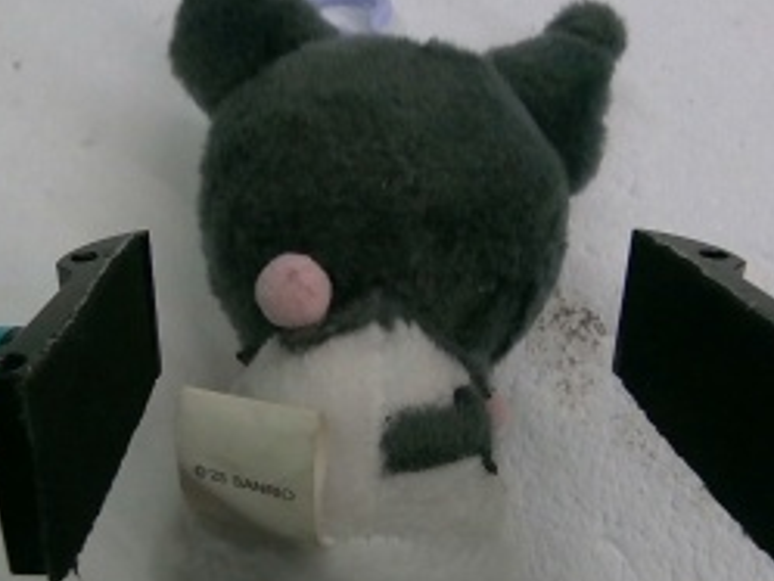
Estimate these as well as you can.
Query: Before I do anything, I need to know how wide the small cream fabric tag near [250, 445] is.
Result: 0.016 m
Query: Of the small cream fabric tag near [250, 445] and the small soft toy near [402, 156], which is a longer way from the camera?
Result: The small soft toy
